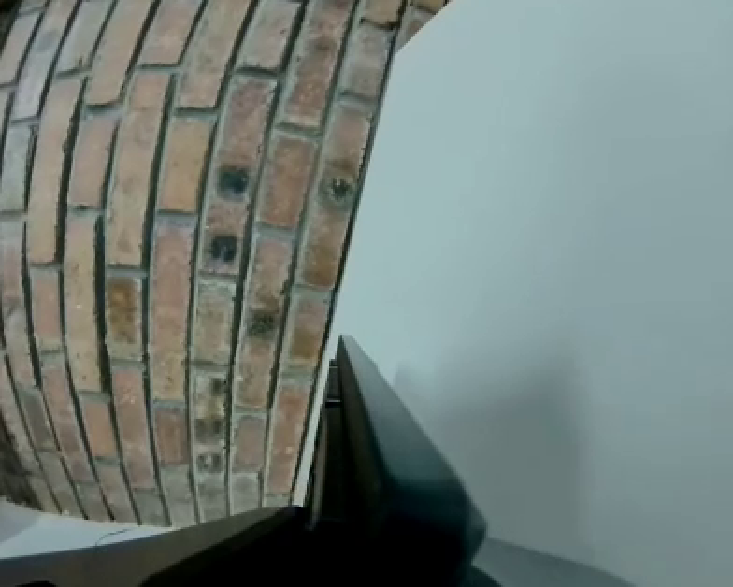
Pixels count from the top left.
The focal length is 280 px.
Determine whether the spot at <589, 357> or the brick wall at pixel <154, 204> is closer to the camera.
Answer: The spot at <589, 357> is closer to the camera.
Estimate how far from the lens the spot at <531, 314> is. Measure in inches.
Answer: 6 in from the camera.
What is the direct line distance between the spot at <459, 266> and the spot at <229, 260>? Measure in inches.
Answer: About 10 in, straight-line.
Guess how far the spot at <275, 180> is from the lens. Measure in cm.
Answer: 33 cm, roughly.
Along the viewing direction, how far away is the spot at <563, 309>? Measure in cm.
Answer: 12 cm, roughly.
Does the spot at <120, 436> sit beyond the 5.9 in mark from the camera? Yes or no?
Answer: yes
